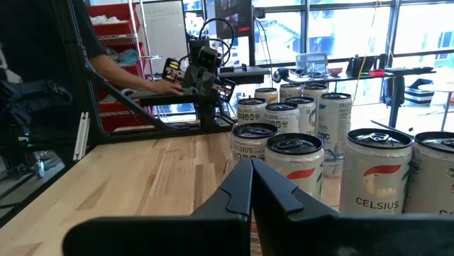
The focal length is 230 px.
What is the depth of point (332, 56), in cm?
370.7
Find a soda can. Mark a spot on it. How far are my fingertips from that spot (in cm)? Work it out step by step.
Where the fingertips would meet: pixel (254, 167), depth ≈ 10.9 cm
Soda can: pixel (335, 105), depth ≈ 40.6 cm
Forward = object depth - fingertip depth = 40.6 - 10.9 = 29.7 cm
Right of the fingertips ≈ 17.2 cm
Down from the fingertips ≈ -5.8 cm
Total distance = √(forward² + right² + down²) = √(29.7² + 17.2² + (-5.8)²) = 34.8 cm
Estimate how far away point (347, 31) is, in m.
3.65
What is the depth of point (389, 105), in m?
3.73
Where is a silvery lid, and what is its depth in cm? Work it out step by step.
Pixel: (299, 144)
Edge pixels: (267, 144), (321, 144)
Size in pixels = 321 - 267 = 54 px
Actual size ≈ 5.1 cm
Distance from the camera = focal length × actual size / size in pixels = 230 × 5.1 / 54 = 21.7 cm
